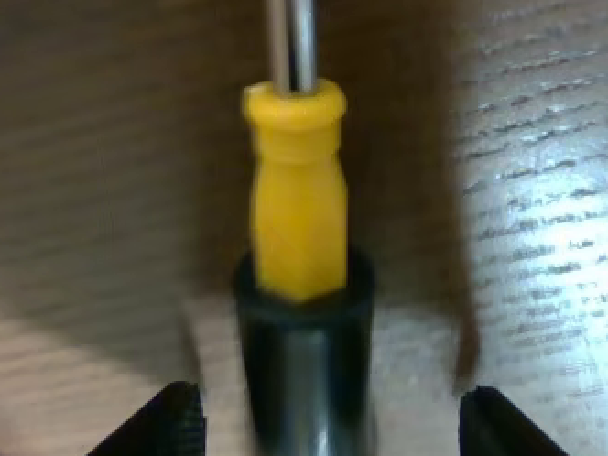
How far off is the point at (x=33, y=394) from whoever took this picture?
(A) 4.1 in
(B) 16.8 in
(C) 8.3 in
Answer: (A)
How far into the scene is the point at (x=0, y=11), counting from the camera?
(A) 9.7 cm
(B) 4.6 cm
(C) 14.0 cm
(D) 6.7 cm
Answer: (D)
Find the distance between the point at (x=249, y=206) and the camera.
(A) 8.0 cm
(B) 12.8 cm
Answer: (A)
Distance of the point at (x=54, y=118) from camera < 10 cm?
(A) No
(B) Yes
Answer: (B)
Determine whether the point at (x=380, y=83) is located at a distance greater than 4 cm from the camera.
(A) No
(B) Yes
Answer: (B)
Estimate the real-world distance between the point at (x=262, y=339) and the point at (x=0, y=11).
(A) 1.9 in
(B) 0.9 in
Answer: (A)
